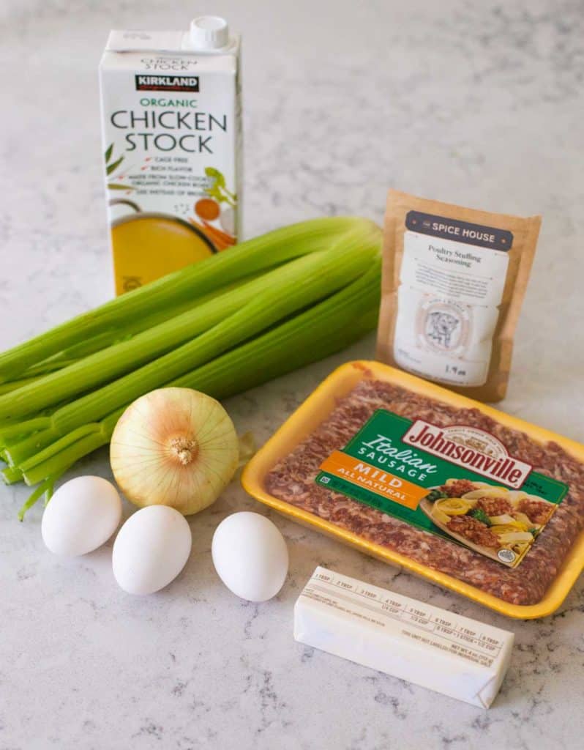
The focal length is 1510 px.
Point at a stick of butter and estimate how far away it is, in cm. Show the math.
Position in the image: (402, 637)
Endpoints: (298, 600), (505, 672)
Apparent size = √((505 - 298)² + (672 - 600)²) = 219 px
Actual size ≈ 11.8 cm
Depth = focal length × actual size / apparent size = 1510 × 11.8 / 219 = 81.4 cm
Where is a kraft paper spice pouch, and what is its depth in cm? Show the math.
Position in the image: (454, 291)
Endpoints: (448, 203), (459, 392)
Apparent size = √((459 - 448)² + (392 - 203)²) = 189 px
Actual size ≈ 12.1 cm
Depth = focal length × actual size / apparent size = 1510 × 12.1 / 189 = 96.7 cm
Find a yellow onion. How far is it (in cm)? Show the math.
Position in the image: (174, 449)
Endpoints: (113, 466), (236, 434)
Apparent size = √((236 - 113)² + (466 - 434)²) = 127 px
Actual size ≈ 7.5 cm
Depth = focal length × actual size / apparent size = 1510 × 7.5 / 127 = 89.2 cm
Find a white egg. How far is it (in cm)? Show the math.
Position in the image: (249, 556)
Endpoints: (233, 513), (267, 598)
Apparent size = √((267 - 233)² + (598 - 513)²) = 92 px
Actual size ≈ 5.1 cm
Depth = focal length × actual size / apparent size = 1510 × 5.1 / 92 = 83.7 cm
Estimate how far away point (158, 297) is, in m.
0.989
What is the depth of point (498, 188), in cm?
123.2
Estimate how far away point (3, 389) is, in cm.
93.6
